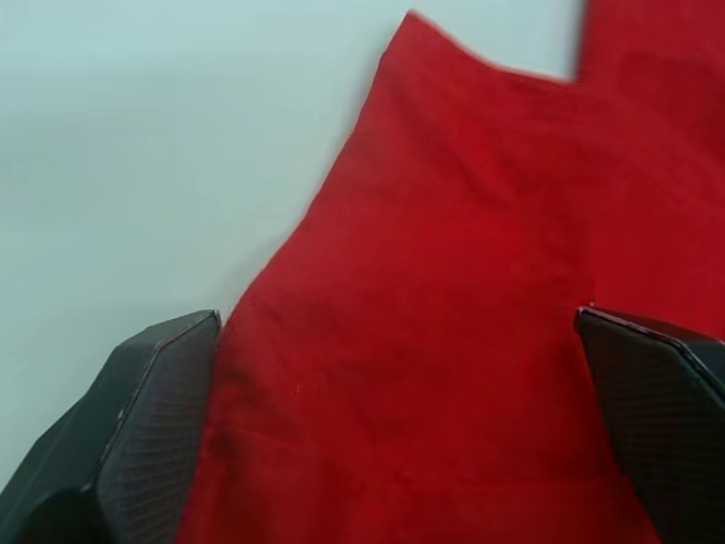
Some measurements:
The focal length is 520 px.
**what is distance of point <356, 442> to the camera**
Around 88 mm.

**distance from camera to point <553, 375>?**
Estimated at 100 mm.

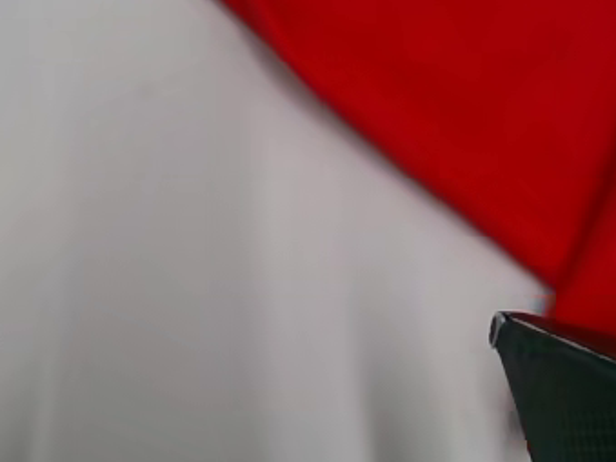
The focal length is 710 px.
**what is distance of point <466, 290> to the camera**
Around 157 mm.

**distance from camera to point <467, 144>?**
Estimated at 177 mm.

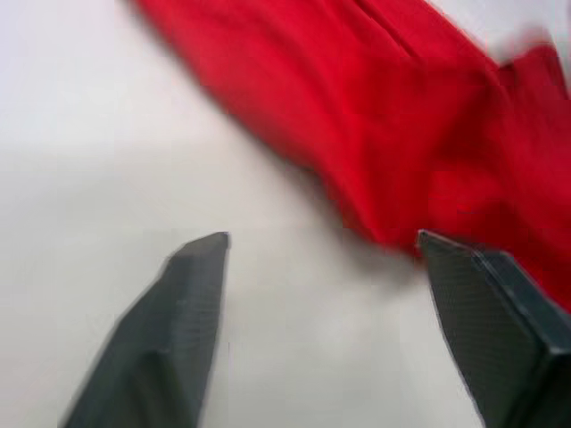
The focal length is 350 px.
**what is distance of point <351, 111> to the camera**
Around 148 mm.

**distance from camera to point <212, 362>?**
Estimated at 78 mm.

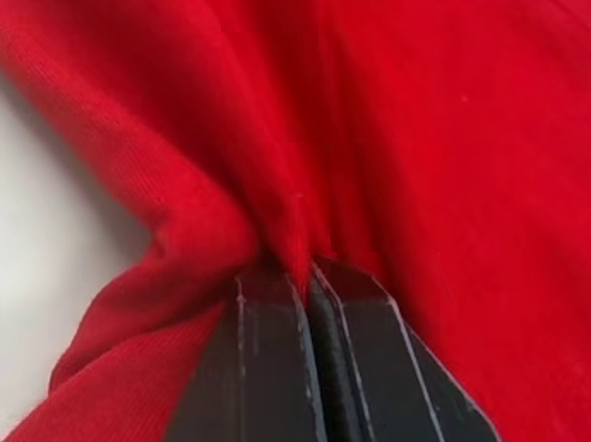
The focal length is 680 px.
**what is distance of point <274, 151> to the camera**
Around 89 mm.

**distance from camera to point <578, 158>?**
Estimated at 121 mm.

